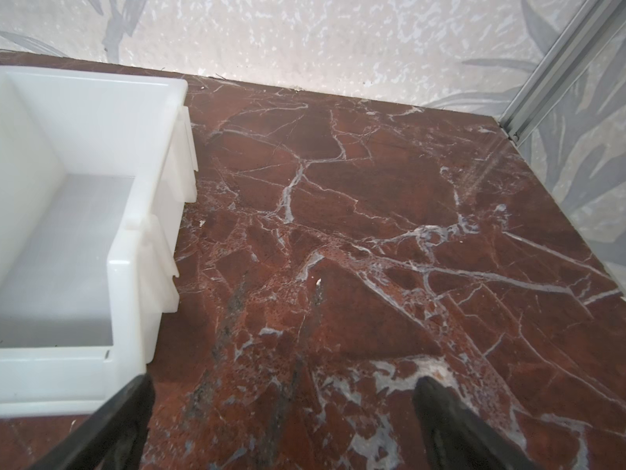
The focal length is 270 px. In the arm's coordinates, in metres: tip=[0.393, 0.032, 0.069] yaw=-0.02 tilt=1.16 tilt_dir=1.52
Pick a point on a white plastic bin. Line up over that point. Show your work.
White plastic bin: pixel (56, 163)
Going straight down, the gripper lands at: (268, 416)
Error right in the image: about -0.174 m
Error up in the image: about 0.156 m
Image right, in the arm's axes = (cos(yaw), sin(yaw)) = (cos(-0.02), sin(-0.02)) = (1.000, -0.020)
Image up, in the arm's axes = (-sin(yaw), cos(yaw)) = (0.020, 1.000)
Move = error right * image right + error up * image up = -0.174 * (1.000, -0.020) + 0.156 * (0.020, 1.000) = (-0.171, 0.159) m
Target = tip + move = (0.393, 0.032) + (-0.171, 0.159) = (0.222, 0.191) m
Length of the move = sqrt((-0.171)^2 + 0.159^2) = 0.233 m
Already lined up (within 0.02 m)? 0.233 >= 0.02, so no
